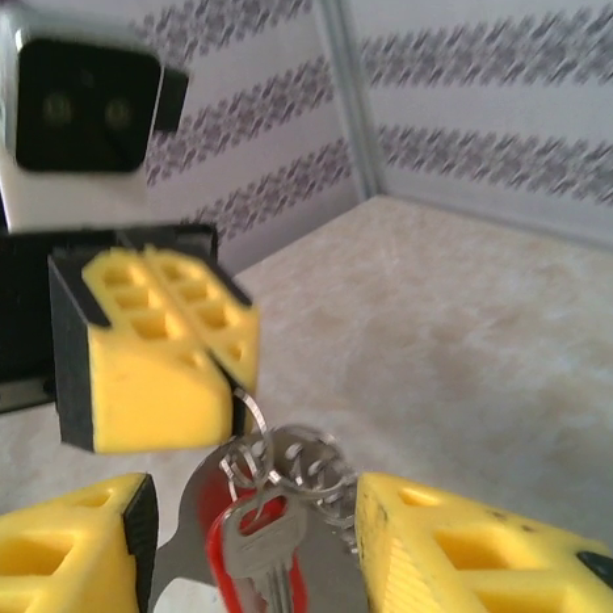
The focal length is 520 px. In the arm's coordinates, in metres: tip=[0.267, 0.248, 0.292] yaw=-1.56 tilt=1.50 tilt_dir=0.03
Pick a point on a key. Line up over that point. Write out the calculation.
Key: pixel (255, 550)
Spot straight below the gripper: below the image
Gap right in the image ≈ -0.011 m
Gap up in the image ≈ 0.013 m
Image right, in the arm's axes = (cos(yaw), sin(yaw)) = (cos(-1.56), sin(-1.56)) = (0.011, -1.000)
Image up, in the arm's axes = (-sin(yaw), cos(yaw)) = (1.000, 0.011)
Move = gap right × image right + gap up × image up = -0.011 × (0.011, -1.000) + 0.013 × (1.000, 0.011) = (0.013, 0.011) m
New position = tip + move = (0.267, 0.248) + (0.013, 0.011) = (0.280, 0.259) m
Distance to move = √(0.013² + 0.011²) = 0.017 m
Already lined up (within 0.02 m)? 0.017 < 0.02, so yes
